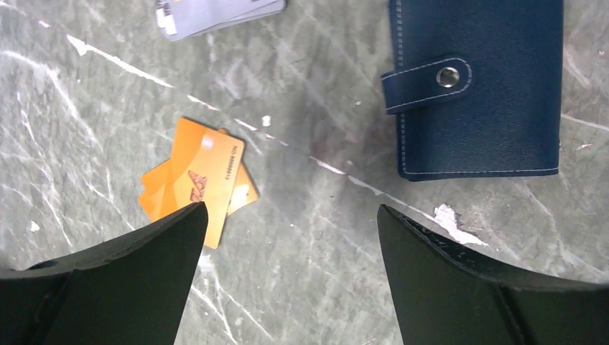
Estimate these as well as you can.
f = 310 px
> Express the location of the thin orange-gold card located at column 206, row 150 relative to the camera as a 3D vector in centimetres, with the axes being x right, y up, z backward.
(-6.9, 1.7, -21.9)
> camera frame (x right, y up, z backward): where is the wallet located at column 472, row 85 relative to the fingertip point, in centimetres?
(9.0, 6.1, -0.4)
